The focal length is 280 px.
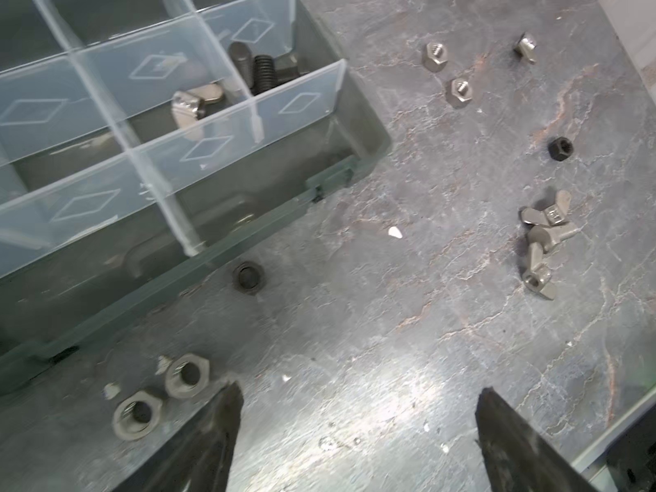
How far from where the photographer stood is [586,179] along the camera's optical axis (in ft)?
0.90

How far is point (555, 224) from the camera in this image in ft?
0.79

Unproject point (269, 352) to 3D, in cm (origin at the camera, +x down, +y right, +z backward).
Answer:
(7.1, -4.0, -20.4)

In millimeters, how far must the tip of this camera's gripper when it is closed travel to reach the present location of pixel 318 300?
123

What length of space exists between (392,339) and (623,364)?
0.789 ft

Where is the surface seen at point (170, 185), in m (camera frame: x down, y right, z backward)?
(-0.039, -0.106, -0.202)

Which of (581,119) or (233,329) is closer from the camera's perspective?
(233,329)

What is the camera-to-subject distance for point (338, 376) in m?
0.21

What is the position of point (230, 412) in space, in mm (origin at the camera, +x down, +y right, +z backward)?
(49, -30, -92)

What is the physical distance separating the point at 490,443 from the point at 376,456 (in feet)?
0.49

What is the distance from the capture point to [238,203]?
22.0 centimetres

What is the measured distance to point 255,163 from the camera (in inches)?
8.97

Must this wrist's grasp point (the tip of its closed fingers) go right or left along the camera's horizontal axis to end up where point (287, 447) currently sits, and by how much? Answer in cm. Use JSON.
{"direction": "left", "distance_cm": 3.7}

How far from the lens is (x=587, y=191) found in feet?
0.89

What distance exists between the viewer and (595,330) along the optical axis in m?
0.24

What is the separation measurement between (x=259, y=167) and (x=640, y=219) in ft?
1.36

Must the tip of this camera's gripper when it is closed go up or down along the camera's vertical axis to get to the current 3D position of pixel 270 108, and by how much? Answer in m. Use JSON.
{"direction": "up", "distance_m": 0.137}

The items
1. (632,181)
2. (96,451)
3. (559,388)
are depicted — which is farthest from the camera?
(632,181)

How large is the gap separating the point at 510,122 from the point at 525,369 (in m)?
0.23

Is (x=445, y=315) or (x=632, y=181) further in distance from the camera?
(x=632, y=181)

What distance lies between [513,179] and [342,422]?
0.26 m

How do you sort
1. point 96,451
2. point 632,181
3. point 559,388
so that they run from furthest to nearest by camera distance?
1. point 632,181
2. point 559,388
3. point 96,451

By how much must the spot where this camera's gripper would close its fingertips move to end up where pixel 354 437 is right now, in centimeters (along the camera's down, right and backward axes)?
(8.0, 1.0, -10.5)

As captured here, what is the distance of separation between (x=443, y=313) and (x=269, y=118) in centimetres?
19.8

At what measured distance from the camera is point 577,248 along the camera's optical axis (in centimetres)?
25.6

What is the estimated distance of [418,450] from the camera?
0.664ft

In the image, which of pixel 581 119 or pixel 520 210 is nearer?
pixel 520 210
